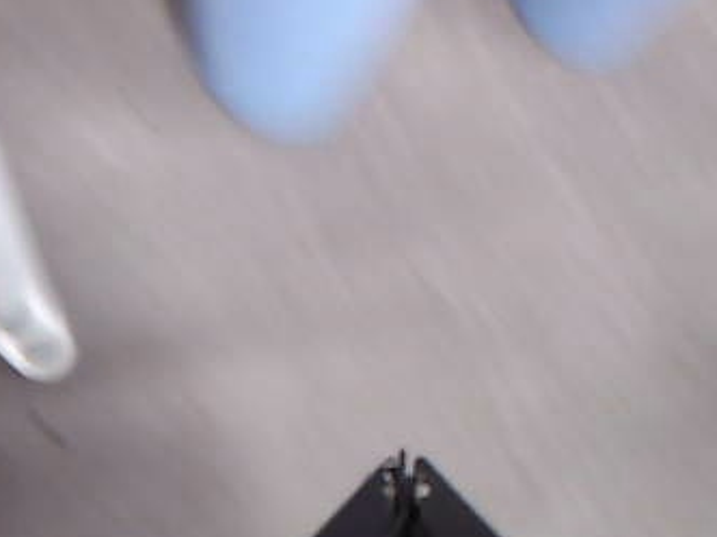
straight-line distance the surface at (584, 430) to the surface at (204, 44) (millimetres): 193
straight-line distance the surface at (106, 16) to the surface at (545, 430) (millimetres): 223
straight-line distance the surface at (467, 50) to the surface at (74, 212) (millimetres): 180
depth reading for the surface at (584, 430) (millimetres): 341
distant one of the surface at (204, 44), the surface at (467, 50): surface at (467, 50)
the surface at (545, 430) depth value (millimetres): 337
